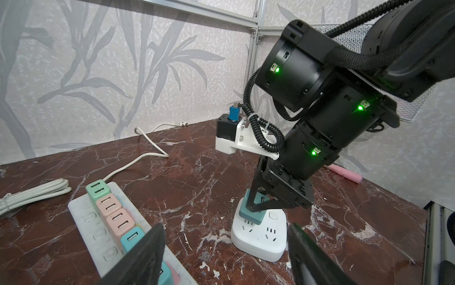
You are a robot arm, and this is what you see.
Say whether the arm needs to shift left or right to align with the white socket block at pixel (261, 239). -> Easy: right.
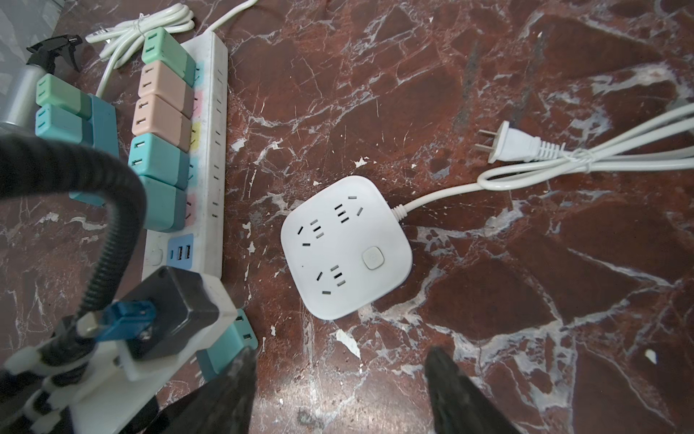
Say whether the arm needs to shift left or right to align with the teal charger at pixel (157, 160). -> Easy: left.
